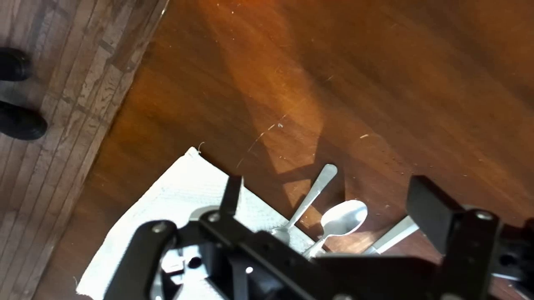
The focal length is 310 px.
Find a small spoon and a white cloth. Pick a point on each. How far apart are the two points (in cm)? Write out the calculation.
Small spoon: at (343, 218), depth ≈ 30.6 cm
White cloth: at (188, 188), depth ≈ 32.0 cm
Difference in the image plane ≈ 16.2 cm
Depth difference = 32.0 − 30.6 = 1.4 cm
Distance = √(difference in the image plane² + depth difference²) = √(16.2² + 1.4²) = 16.3 cm
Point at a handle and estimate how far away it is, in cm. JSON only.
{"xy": [328, 172], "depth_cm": 29.3}
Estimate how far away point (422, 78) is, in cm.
24.9
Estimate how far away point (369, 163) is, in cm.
28.5
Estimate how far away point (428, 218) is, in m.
0.140
